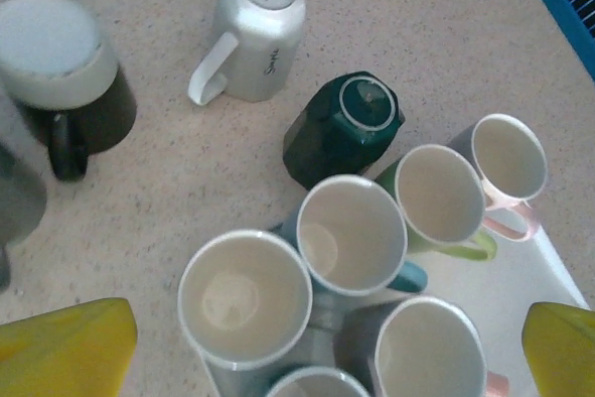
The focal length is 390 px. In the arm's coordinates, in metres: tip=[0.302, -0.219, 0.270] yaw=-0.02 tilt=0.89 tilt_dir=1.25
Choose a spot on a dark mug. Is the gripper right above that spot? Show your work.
Dark mug: pixel (61, 72)
Spot straight below the gripper: (232, 324)
Gap right in the picture ≈ -0.124 m
Gap up in the picture ≈ 0.149 m
Picture right, in the arm's axes = (cos(yaw), sin(yaw)) = (cos(-0.02), sin(-0.02)) = (1.000, -0.020)
Picture up, in the arm's axes = (-sin(yaw), cos(yaw)) = (0.020, 1.000)
Move = gap right × picture right + gap up × picture up = -0.124 × (1.000, -0.020) + 0.149 × (0.020, 1.000) = (-0.121, 0.151) m
Target = tip + move = (0.302, -0.219) + (-0.121, 0.151) = (0.181, -0.068) m
Distance to move = √((-0.121)² + 0.151²) = 0.193 m
Lined up (within 0.02 m)? 0.193 ≥ 0.02, so no
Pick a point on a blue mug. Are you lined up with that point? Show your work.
Blue mug: pixel (347, 231)
Spot straight below the gripper: (232, 324)
Gap right in the picture ≈ 0.085 m
Gap up in the picture ≈ 0.072 m
Picture right, in the arm's axes = (cos(yaw), sin(yaw)) = (cos(-0.02), sin(-0.02)) = (1.000, -0.020)
Picture up, in the arm's axes = (-sin(yaw), cos(yaw)) = (0.020, 1.000)
Move = gap right × picture right + gap up × picture up = 0.085 × (1.000, -0.020) + 0.072 × (0.020, 1.000) = (0.086, 0.070) m
Target = tip + move = (0.302, -0.219) + (0.086, 0.070) = (0.388, -0.149) m
Distance to move = √(0.086² + 0.070²) = 0.111 m
Lined up (within 0.02 m)? 0.111 ≥ 0.02, so no
